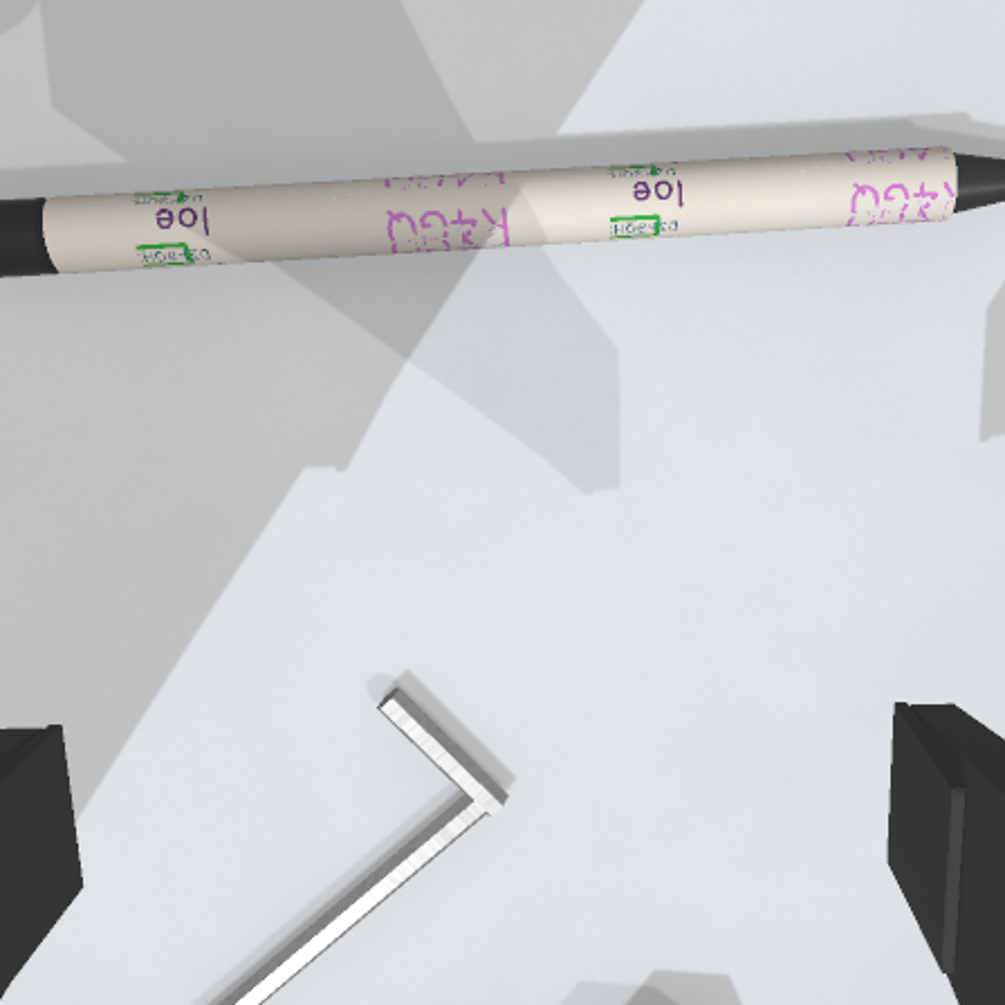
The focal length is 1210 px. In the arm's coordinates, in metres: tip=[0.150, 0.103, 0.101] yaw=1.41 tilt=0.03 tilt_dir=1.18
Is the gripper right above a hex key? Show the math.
Hex key: at (375, 882)
Going straight down, the gripper lands at: (500, 639)
Offset right in the picture ≈ -0.019 m
Offset up in the picture ≈ -0.033 m
Picture right, in the arm's axes = (cos(yaw), sin(yaw)) = (cos(1.41), sin(1.41)) = (0.160, 0.987)
Picture up, in the arm's axes = (-sin(yaw), cos(yaw)) = (-0.987, 0.160)
Move = offset right · picture right + offset up · picture up = -0.019 · (0.160, 0.987) + (-0.033) · (-0.987, 0.160) = (0.030, -0.024) m
Goal = tip + move = (0.150, 0.103) + (0.030, -0.024) = (0.180, 0.079) m
Distance to move = √(0.030² + (-0.024)²) = 0.038 m
Lined up (within 0.02 m)? 0.038 ≥ 0.02, so no
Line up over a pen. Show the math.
Pen: at (469, 211)
Going straight down, the gripper lands at: (500, 639)
Offset right in the picture ≈ -0.002 m
Offset up in the picture ≈ 0.055 m
Picture right, in the arm's axes = (cos(yaw), sin(yaw)) = (cos(1.41), sin(1.41)) = (0.160, 0.987)
Picture up, in the arm's axes = (-sin(yaw), cos(yaw)) = (-0.987, 0.160)
Move = offset right · picture right + offset up · picture up = -0.002 · (0.160, 0.987) + 0.055 · (-0.987, 0.160) = (-0.055, 0.007) m
Goal = tip + move = (0.150, 0.103) + (-0.055, 0.007) = (0.095, 0.110) m
Distance to move = √((-0.055)² + 0.007²) = 0.055 m
Lined up before the move (within 0.02 m)? 0.055 ≥ 0.02, so no
